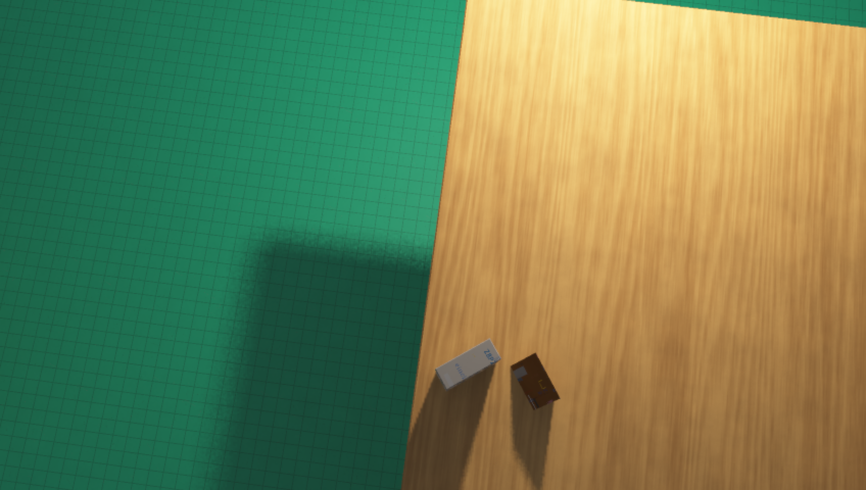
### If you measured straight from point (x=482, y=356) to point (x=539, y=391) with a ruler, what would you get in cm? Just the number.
11.1

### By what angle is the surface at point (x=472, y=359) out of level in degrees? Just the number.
0

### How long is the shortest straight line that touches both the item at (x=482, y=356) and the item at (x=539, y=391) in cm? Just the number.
1.9

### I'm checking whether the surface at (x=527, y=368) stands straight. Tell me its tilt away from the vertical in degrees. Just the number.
30

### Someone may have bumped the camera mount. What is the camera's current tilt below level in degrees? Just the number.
78

